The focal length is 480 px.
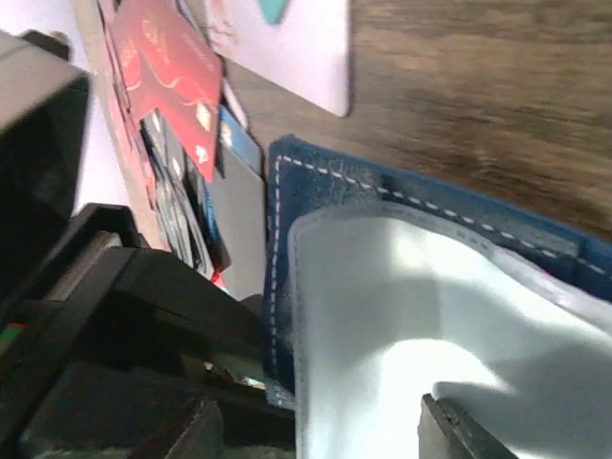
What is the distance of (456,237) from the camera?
73mm

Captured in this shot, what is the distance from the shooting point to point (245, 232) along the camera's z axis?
193mm

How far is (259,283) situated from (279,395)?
0.093 m

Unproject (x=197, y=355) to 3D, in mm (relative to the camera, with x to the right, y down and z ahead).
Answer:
(-29, 33, 127)

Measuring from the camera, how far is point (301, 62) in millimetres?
117

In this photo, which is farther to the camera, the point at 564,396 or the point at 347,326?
the point at 347,326

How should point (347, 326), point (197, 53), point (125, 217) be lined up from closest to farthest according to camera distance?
point (347, 326), point (125, 217), point (197, 53)

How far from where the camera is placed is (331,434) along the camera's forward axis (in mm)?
101

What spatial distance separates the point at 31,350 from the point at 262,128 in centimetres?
8.9

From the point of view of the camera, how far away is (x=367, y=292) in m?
0.089

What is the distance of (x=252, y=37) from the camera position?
5.40 inches

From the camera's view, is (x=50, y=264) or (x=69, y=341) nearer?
(x=69, y=341)

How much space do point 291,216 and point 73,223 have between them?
0.081 m

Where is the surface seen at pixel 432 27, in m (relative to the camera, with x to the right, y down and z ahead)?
(0.020, -0.031, 0.076)

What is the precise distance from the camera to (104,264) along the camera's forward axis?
0.129m

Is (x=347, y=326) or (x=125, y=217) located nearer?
(x=347, y=326)

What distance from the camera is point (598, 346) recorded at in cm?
6.0

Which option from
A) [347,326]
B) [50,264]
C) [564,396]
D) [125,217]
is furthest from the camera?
[125,217]

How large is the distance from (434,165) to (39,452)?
8.9cm

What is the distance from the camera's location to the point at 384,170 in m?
0.078

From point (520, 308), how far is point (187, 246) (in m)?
0.256

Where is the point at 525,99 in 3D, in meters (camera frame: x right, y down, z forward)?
(0.030, -0.017, 0.065)

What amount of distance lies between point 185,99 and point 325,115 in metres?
0.107
